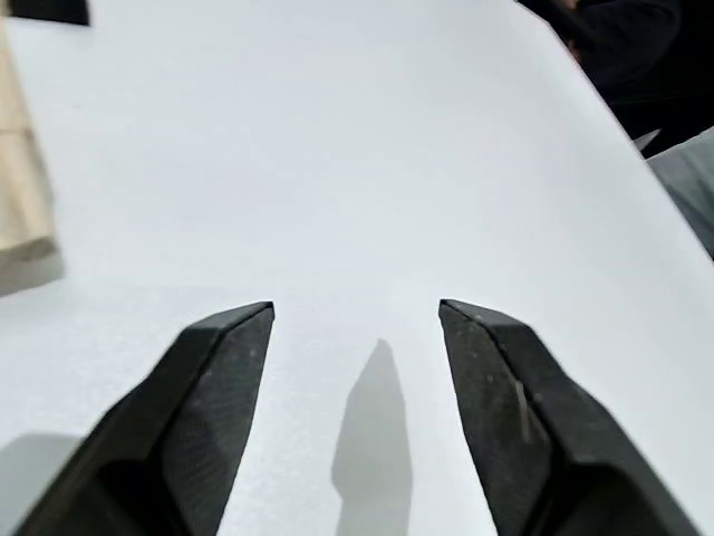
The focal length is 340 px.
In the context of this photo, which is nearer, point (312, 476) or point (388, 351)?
point (312, 476)

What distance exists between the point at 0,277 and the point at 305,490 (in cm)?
10.4

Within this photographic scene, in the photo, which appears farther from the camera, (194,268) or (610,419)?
(194,268)

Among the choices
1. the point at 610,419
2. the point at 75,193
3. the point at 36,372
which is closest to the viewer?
the point at 610,419

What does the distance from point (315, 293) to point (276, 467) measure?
0.059 meters

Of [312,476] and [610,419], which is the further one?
[312,476]

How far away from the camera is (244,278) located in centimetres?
12.0

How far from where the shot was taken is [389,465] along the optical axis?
0.113 m

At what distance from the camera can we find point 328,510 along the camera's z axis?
0.100m

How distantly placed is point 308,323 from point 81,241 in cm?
7.4

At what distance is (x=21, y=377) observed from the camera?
0.281ft

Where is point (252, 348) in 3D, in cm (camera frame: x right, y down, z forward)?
(-2.6, 1.5, 8.5)

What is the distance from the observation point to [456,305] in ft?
0.303

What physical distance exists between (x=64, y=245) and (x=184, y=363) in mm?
72

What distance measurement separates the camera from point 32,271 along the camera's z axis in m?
0.095

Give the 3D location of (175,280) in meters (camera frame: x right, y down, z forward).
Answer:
(-0.059, -0.002, 0.111)

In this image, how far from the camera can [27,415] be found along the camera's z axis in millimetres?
83

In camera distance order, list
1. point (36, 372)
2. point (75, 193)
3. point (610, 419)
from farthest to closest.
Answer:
point (75, 193) > point (36, 372) > point (610, 419)

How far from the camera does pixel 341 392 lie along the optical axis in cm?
11.7

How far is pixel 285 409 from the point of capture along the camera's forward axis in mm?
107

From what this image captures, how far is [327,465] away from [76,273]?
9.5cm

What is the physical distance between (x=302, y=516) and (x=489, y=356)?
0.072m

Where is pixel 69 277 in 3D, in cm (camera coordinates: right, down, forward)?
(-8.4, -0.3, 9.9)
